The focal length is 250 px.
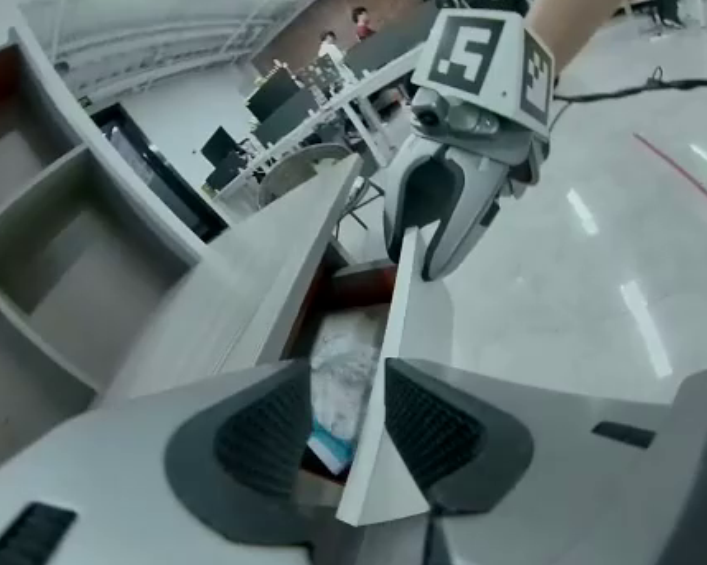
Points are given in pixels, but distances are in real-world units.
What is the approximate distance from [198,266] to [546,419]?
455 mm

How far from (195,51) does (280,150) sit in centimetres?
241.8

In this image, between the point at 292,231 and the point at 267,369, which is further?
the point at 292,231

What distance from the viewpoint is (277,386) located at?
9.3cm

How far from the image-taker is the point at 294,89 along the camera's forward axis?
171.0 centimetres

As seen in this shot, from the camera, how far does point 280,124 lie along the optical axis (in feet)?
6.35

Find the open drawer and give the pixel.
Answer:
[361, 295]

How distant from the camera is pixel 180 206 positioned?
9.373 ft

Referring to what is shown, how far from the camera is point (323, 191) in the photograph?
0.742ft

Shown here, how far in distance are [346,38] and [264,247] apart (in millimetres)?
4703

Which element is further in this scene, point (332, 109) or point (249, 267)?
point (332, 109)

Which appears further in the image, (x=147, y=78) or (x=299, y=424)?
(x=147, y=78)

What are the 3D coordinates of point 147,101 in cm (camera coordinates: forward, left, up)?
(209.9, 264.3, 216.9)

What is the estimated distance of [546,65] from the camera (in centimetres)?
10.8

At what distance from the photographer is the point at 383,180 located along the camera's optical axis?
2.02 metres

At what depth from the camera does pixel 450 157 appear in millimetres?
170

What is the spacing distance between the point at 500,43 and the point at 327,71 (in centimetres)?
233.5

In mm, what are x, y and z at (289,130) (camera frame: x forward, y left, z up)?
(1971, 598, 1366)
